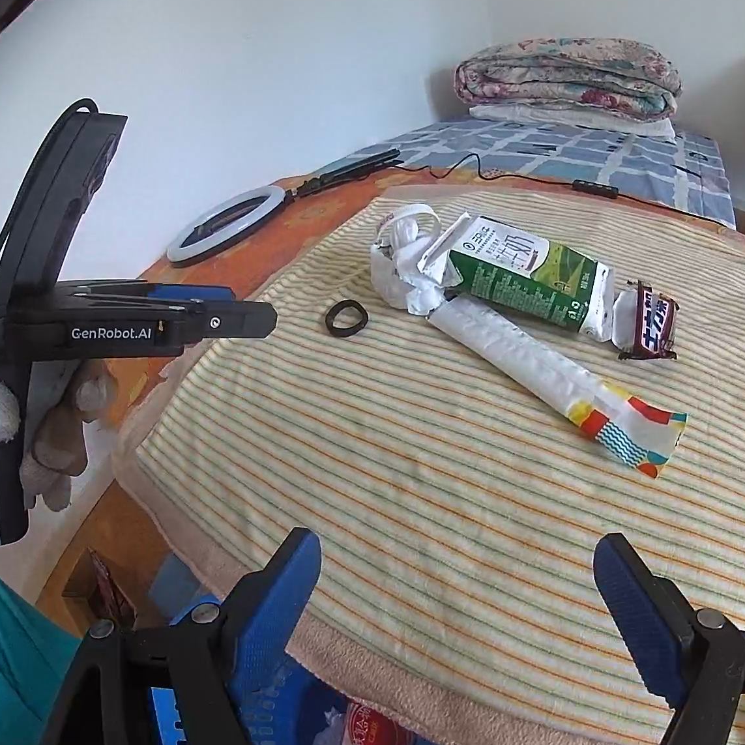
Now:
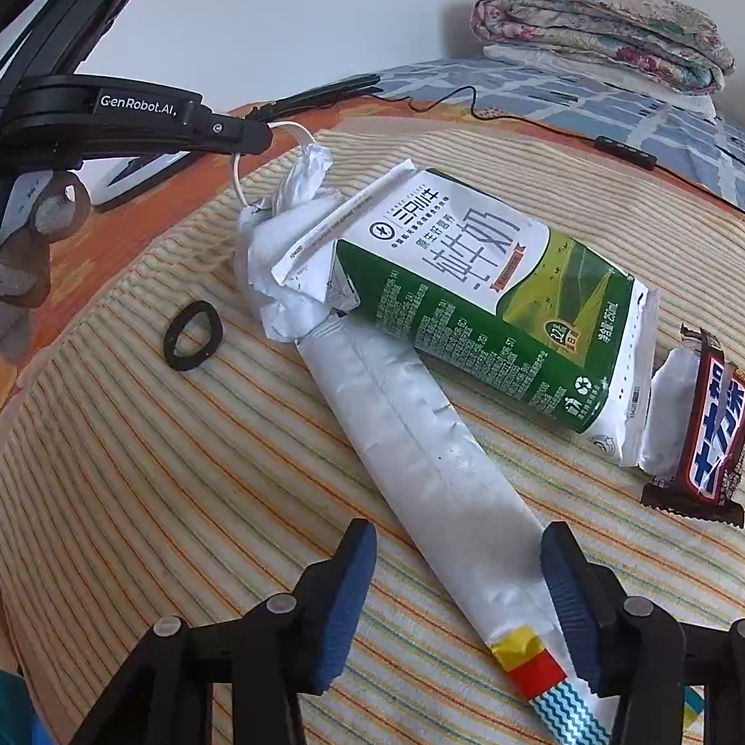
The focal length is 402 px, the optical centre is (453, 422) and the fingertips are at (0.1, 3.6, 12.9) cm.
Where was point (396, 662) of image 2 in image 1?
[511, 435]
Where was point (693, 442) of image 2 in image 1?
[640, 328]
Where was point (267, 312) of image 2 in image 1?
[411, 295]
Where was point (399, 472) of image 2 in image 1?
[503, 352]
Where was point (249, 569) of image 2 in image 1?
[429, 414]
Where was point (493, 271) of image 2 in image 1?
[525, 263]
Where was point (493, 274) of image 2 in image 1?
[525, 264]
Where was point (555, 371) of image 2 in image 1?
[561, 300]
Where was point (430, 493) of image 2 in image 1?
[521, 357]
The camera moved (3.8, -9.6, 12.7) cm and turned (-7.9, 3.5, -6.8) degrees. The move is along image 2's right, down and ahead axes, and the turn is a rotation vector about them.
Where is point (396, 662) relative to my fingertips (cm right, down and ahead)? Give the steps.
Match in image 1: (511, 435)
Lens distortion: too large to triangulate
Depth ~ 10.8 cm
Right of the camera ~ -1.8 cm
Down from the camera ~ 7.5 cm
Offset = (right, down, depth) - fingertips = (-1.8, 7.5, 10.8) - (0.1, 3.6, 12.9) = (-1.9, 3.9, -2.1) cm
Between the fingers? no
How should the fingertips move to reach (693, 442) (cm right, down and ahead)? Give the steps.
Match in image 1: (640, 328)
Lens distortion: too large to triangulate
Depth ~ 13.2 cm
Right of the camera ~ 9.0 cm
Down from the camera ~ 0.7 cm
Offset = (right, down, depth) - fingertips = (9.0, 0.7, 13.2) - (0.1, 3.6, 12.9) = (8.9, -2.9, 0.3) cm
Between the fingers? no
